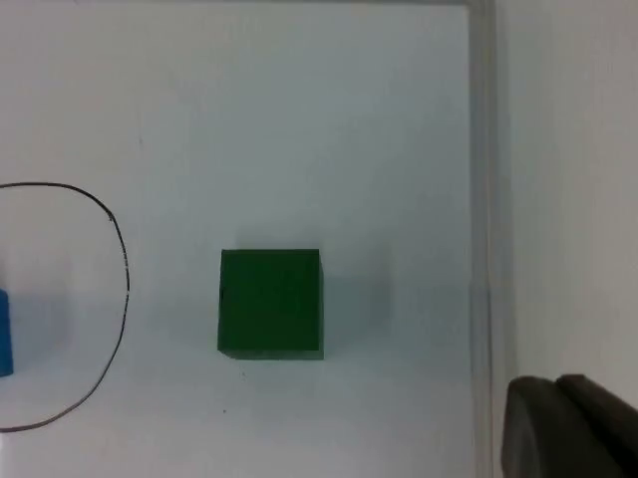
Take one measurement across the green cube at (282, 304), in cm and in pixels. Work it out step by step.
True size ≈ 5.0 cm
Opposite edges: (219, 304), (322, 304)
Apparent size = 322 - 219 = 103 px
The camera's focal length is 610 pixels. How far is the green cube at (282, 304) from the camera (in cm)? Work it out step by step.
Distance = focal length × true size / apparent size = 610 × 5.0 / 103 = 29.6 cm
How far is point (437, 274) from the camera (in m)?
0.345
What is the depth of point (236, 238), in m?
0.360
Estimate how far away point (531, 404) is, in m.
0.105
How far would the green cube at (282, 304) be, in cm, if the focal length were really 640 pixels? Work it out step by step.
Distance = focal length × true size / apparent size = 640 × 5.0 / 103 = 31.1 cm
